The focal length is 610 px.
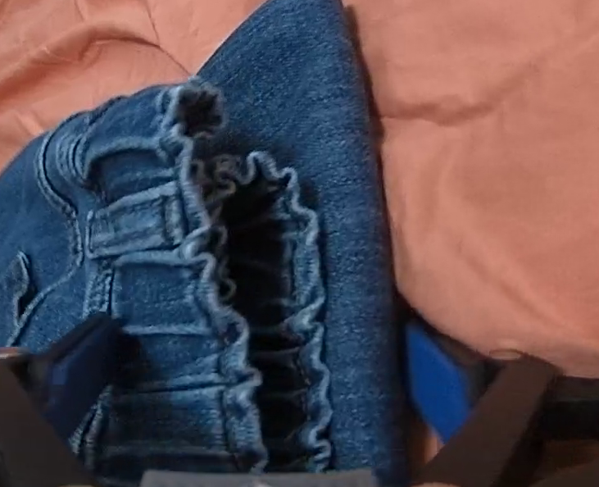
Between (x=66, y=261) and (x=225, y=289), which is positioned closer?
(x=225, y=289)

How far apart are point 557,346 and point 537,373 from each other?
23 mm

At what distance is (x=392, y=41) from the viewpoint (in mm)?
162

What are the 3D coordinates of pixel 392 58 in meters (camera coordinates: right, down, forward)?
(0.026, -0.050, 0.159)

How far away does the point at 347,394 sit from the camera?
5.29 inches

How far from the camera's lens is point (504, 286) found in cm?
11.9

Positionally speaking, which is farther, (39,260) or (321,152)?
(39,260)

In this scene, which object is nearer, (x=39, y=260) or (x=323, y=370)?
(x=323, y=370)

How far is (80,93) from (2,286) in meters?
0.155

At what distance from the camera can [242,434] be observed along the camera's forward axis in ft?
0.383

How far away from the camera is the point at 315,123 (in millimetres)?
161

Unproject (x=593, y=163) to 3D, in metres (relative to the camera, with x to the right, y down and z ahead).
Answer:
(0.060, -0.015, 0.113)

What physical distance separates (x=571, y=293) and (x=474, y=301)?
2.1 centimetres

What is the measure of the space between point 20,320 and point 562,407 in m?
0.186

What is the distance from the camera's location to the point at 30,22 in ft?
1.574

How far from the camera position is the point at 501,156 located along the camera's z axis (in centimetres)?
12.9

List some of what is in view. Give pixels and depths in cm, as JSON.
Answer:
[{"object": "jeans", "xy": [259, 216], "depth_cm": 14.5}]

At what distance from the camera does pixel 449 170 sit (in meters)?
0.137
